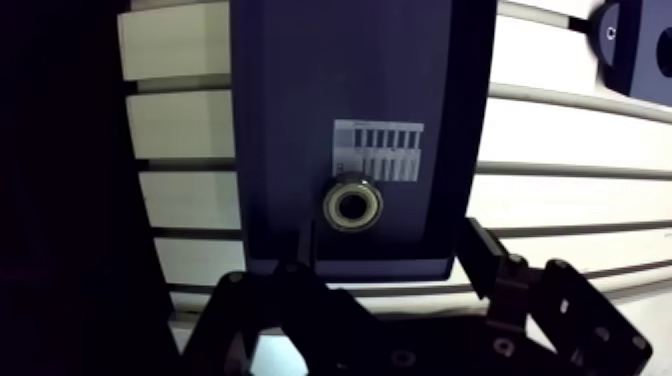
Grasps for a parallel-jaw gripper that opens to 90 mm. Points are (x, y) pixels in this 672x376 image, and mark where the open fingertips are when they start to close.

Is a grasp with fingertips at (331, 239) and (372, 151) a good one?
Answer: No

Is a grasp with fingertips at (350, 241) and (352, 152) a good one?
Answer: No

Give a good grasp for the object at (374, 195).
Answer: [[304, 207], [398, 192]]

